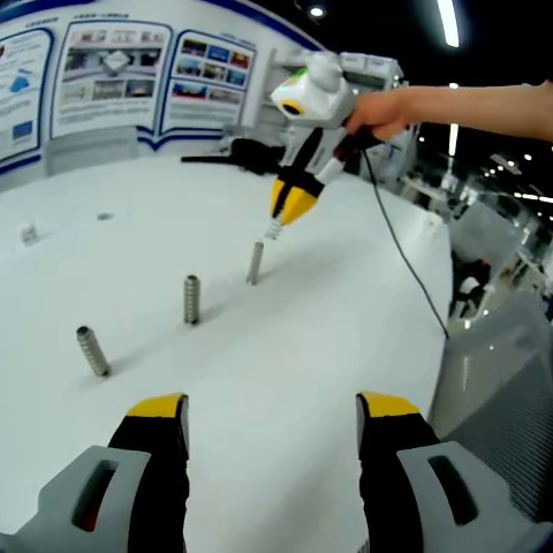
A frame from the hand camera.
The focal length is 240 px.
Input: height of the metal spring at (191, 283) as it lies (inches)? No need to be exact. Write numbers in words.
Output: two inches
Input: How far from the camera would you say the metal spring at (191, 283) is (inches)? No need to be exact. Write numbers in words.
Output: nine inches
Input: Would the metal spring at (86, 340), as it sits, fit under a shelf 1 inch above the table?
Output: no
